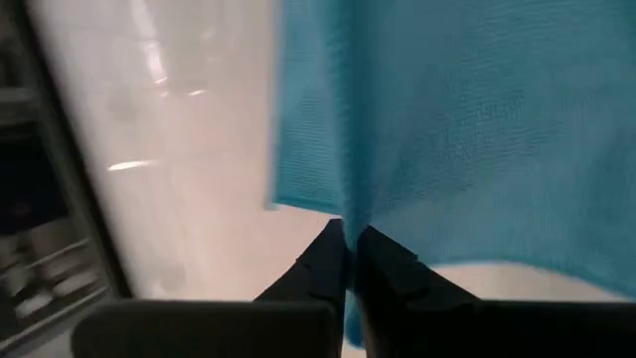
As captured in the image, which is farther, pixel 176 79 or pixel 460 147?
pixel 176 79

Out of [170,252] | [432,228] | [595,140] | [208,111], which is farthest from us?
[170,252]

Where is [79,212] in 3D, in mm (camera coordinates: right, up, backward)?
(-246, -31, -324)

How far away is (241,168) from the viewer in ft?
0.71

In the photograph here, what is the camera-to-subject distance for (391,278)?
0.221 ft

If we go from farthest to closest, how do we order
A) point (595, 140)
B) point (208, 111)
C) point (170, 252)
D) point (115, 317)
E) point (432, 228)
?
point (170, 252) > point (208, 111) > point (432, 228) > point (595, 140) > point (115, 317)

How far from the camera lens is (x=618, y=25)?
0.358 ft

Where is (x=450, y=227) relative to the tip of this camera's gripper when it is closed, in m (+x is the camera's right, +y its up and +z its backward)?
(0.051, -0.002, -0.041)

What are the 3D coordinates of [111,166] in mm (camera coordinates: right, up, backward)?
(-190, 14, -290)

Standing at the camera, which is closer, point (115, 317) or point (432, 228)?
point (115, 317)

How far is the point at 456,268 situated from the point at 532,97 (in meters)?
0.08

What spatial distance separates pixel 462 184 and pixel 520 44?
2.33 inches

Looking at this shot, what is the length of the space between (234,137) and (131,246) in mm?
185

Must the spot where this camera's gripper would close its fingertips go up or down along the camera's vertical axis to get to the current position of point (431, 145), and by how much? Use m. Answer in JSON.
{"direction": "up", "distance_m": 0.035}

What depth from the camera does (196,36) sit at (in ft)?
0.67

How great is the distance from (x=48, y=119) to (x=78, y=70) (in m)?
0.07

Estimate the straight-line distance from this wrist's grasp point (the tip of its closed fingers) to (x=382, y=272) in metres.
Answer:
0.04

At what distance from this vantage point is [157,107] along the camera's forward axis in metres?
0.24

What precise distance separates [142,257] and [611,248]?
0.34m

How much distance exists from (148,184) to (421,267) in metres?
0.26

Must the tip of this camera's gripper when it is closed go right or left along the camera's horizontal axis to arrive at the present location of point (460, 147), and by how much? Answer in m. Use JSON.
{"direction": "right", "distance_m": 0.050}

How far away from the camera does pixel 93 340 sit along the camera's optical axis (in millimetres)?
35

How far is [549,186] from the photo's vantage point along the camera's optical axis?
0.424 feet

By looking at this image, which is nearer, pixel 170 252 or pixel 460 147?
pixel 460 147

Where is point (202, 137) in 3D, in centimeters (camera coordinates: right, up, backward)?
(-8.3, 3.1, -22.6)

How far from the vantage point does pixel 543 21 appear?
117 mm

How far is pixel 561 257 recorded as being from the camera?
0.441 feet
